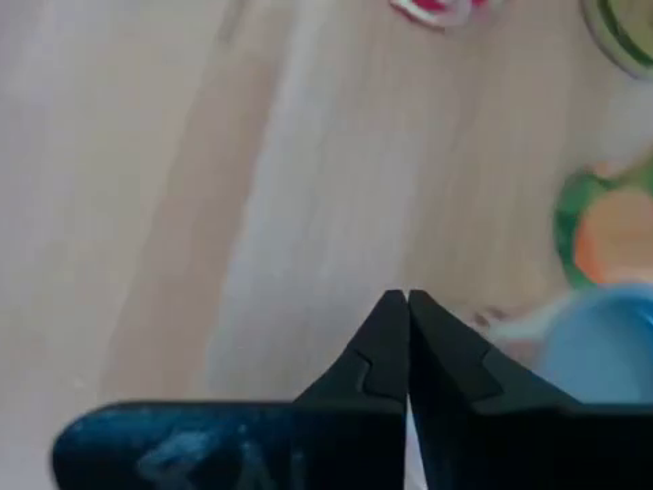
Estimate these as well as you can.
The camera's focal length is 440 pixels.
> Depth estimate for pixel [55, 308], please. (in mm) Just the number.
232
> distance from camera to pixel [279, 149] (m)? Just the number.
0.284
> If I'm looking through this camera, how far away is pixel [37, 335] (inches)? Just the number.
9.0
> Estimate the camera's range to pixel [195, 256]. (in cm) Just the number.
25.7
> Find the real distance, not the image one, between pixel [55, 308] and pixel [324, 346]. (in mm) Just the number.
146
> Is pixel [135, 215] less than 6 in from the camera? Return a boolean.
False
